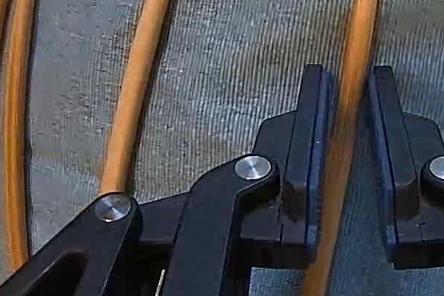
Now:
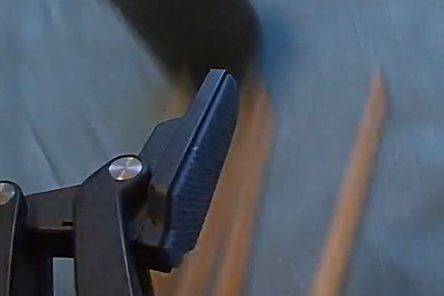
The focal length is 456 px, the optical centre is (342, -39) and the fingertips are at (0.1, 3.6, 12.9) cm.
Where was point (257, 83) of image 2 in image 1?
out of view
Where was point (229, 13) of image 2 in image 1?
out of view
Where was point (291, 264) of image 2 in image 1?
[81, 108]
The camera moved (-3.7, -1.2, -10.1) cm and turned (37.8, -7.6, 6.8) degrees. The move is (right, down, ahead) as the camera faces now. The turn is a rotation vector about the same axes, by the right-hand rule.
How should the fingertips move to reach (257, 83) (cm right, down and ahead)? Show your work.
In image 1: out of view, so can't triangulate
Depth by eye ≈ 26.5 cm
Right of the camera ≈ -5.1 cm
Down from the camera ≈ 7.4 cm
From the fingertips = (right, down, depth) - fingertips = (-5.1, 7.4, 26.5) - (0.1, 3.6, 12.9) = (-5.2, 3.8, 13.6) cm
Would closing now pinch that exact spot? no
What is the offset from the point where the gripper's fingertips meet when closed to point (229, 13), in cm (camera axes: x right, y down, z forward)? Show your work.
In image 1: out of view, so can't triangulate
Depth by eye ≈ 25.4 cm
Right of the camera ≈ -6.5 cm
Down from the camera ≈ 3.0 cm
From the fingertips = (right, down, depth) - fingertips = (-6.5, 3.0, 25.4) - (0.1, 3.6, 12.9) = (-6.6, -0.6, 12.5) cm
Would closing now pinch that exact spot? no
